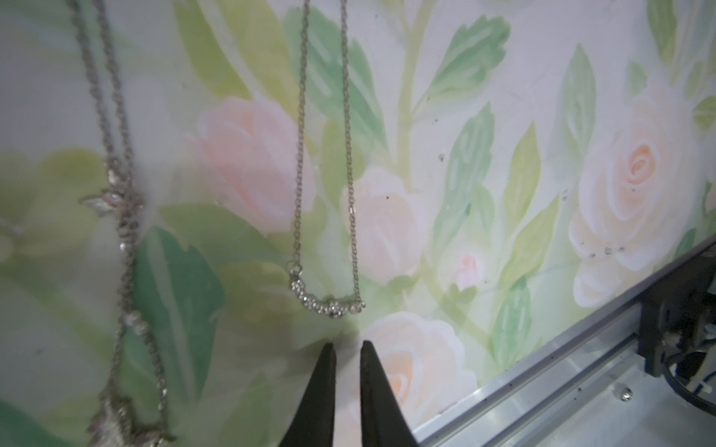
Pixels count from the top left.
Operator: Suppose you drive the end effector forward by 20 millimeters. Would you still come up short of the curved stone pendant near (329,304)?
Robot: no
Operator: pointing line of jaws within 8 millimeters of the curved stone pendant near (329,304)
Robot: no
